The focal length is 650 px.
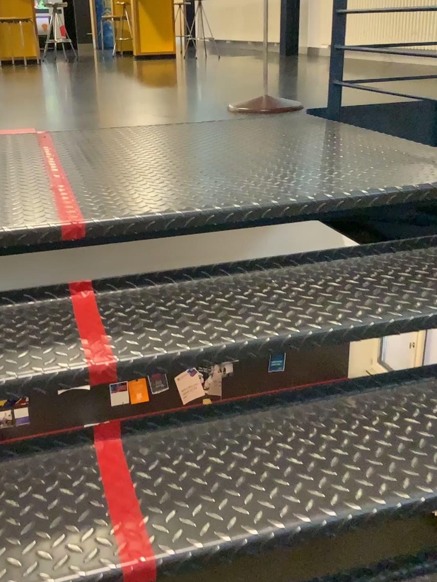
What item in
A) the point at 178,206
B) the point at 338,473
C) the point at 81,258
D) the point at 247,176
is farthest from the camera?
the point at 81,258

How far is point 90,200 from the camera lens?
150cm

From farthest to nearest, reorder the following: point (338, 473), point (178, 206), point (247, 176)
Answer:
point (247, 176) → point (178, 206) → point (338, 473)

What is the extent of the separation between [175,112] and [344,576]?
2100 millimetres

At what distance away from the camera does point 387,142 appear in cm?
201

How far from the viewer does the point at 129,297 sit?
4.52ft

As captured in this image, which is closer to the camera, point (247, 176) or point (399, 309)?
point (399, 309)

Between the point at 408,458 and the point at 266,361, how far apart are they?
1.00ft

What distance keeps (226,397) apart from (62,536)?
419 millimetres

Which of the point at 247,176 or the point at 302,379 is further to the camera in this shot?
the point at 247,176

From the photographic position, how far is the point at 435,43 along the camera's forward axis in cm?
231

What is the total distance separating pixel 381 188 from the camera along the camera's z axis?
1557 millimetres

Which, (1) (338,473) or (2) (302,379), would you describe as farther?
(2) (302,379)

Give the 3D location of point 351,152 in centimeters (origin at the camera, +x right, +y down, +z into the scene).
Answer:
(39, -41, 192)

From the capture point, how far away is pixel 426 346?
1.38m

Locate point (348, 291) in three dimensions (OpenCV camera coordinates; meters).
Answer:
(0.28, 0.00, 1.39)

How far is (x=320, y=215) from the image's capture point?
157 centimetres

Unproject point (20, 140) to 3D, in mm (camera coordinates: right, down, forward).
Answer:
(-673, -514, 2160)

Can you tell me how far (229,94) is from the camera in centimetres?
313

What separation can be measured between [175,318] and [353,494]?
468mm

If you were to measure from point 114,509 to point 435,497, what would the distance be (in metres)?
0.53

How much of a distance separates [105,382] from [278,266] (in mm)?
577

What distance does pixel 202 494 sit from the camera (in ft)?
3.50
